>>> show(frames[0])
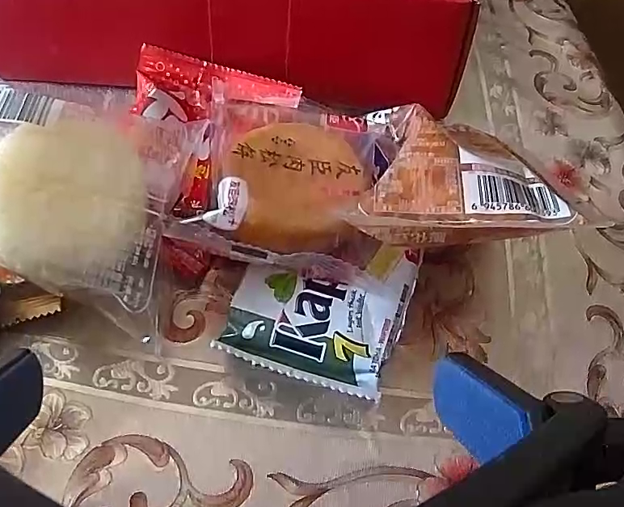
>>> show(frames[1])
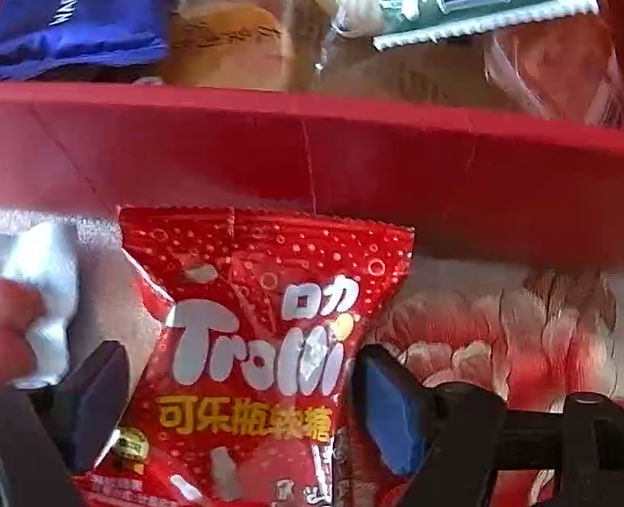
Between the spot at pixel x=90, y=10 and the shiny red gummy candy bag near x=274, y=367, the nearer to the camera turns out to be the shiny red gummy candy bag near x=274, y=367.
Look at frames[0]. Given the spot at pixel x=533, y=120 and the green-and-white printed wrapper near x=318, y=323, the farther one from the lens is the spot at pixel x=533, y=120.
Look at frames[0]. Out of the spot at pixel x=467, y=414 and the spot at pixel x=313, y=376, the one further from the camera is the spot at pixel x=313, y=376.
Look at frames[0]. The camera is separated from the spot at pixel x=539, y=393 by 20.9 cm.
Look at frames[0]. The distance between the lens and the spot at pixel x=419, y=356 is 21.4 cm.
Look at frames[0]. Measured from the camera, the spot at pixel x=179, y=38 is 25.5 cm away.
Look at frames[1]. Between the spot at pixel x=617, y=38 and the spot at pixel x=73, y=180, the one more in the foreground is the spot at pixel x=73, y=180.
